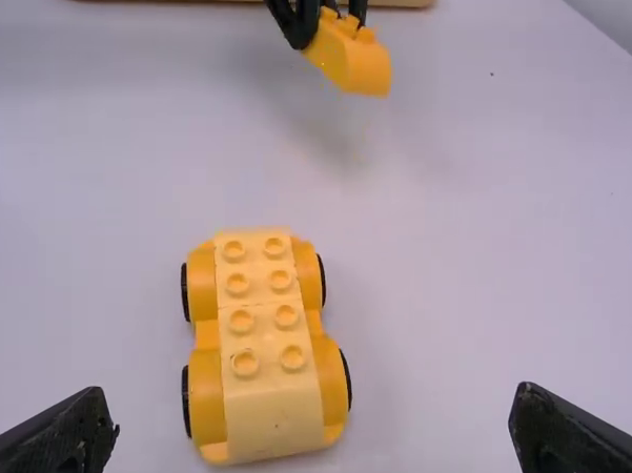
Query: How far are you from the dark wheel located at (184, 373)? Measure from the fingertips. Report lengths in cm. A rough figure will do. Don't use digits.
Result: seven centimetres
